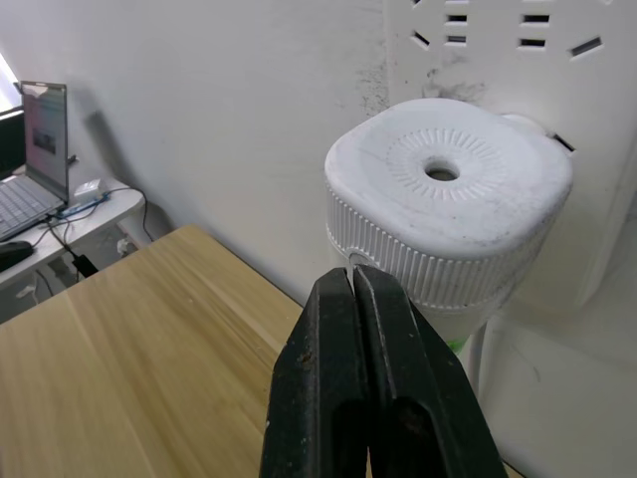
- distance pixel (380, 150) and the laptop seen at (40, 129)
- ~98.7 cm
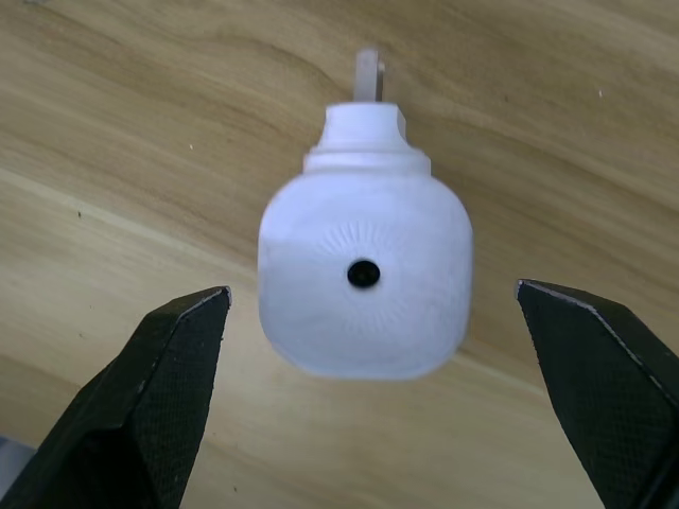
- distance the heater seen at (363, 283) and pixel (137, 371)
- ~5.1 cm
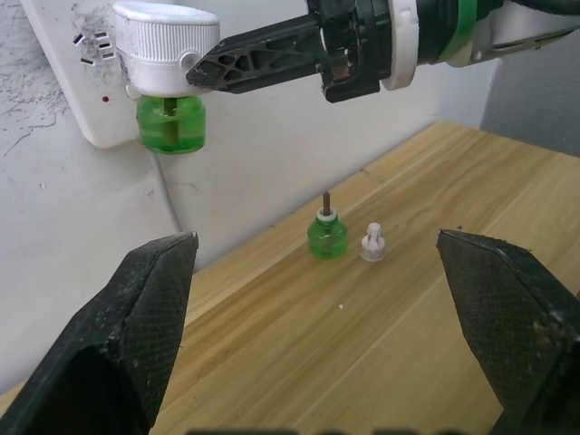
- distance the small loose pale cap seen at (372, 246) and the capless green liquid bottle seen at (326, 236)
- ~4.8 cm
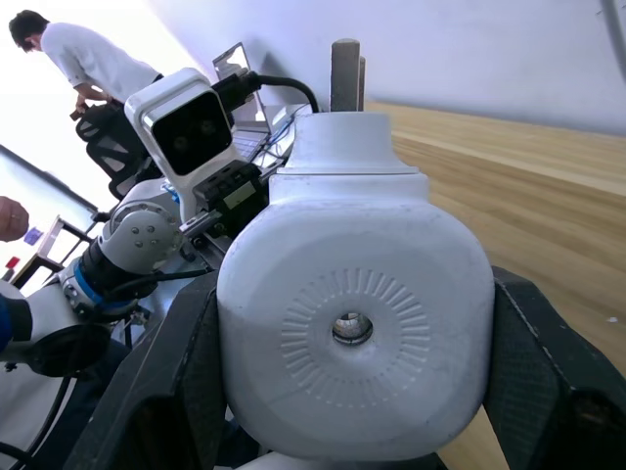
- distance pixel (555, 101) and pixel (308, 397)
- ~47.2 cm
